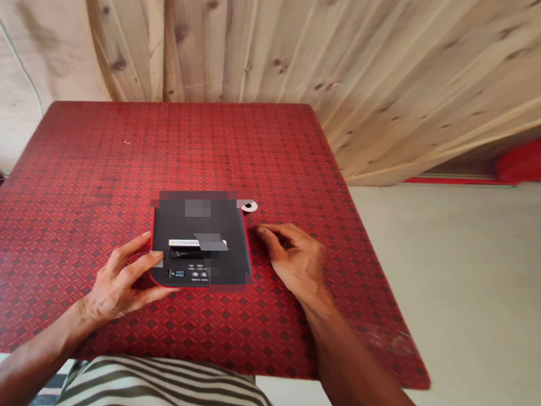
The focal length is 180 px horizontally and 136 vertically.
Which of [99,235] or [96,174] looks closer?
[99,235]

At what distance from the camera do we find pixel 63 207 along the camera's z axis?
220mm

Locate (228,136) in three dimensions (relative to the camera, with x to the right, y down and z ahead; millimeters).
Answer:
(-86, -214, 467)

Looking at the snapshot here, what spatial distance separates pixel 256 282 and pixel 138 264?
0.218 m

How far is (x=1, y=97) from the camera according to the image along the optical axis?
0.266 m

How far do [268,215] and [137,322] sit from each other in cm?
32.6

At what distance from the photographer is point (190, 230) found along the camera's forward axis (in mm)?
229

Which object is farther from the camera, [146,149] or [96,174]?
[146,149]

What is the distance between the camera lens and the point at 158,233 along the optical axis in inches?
8.10

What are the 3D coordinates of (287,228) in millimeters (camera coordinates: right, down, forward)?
(23, 53, 350)

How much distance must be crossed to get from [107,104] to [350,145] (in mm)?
1041

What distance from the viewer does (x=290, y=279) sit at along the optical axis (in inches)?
12.60

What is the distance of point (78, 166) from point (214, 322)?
457mm

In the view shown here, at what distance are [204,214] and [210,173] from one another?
18.9 cm

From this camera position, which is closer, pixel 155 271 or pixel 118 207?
pixel 155 271

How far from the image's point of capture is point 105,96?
0.429 meters

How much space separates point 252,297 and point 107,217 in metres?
0.302

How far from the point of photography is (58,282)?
0.584 ft

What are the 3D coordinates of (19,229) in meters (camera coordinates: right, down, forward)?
(-0.412, 0.069, 0.165)

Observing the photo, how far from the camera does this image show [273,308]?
0.335m

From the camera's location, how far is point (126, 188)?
0.295m
